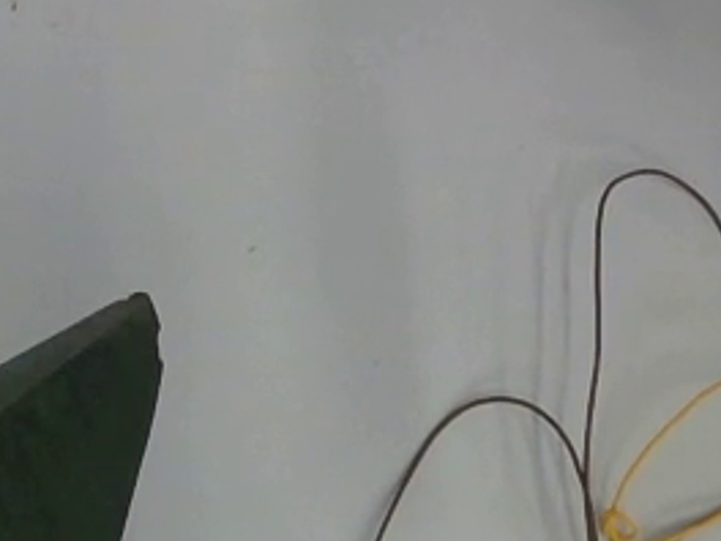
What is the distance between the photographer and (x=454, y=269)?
37.1cm

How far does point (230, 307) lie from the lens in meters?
0.358

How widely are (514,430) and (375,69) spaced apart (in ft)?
0.443

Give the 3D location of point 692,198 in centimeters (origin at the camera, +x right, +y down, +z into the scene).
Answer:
(12.4, -2.7, 38.8)

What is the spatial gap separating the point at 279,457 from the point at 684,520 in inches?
5.59

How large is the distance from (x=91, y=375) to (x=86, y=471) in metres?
0.011

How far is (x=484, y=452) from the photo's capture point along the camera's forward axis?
14.30 inches

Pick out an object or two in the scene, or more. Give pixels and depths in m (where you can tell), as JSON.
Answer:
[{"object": "yellow cable", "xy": [689, 400]}, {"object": "table", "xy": [468, 329], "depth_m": 0.369}]

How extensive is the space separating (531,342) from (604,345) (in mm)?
27

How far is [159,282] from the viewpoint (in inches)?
14.01

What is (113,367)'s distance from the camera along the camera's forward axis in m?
0.136

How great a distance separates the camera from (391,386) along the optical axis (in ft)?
1.188

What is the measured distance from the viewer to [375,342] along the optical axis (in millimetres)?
363

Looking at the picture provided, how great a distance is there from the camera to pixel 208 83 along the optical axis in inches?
14.50

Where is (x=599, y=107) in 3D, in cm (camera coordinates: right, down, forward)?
(8.9, -6.1, 38.8)
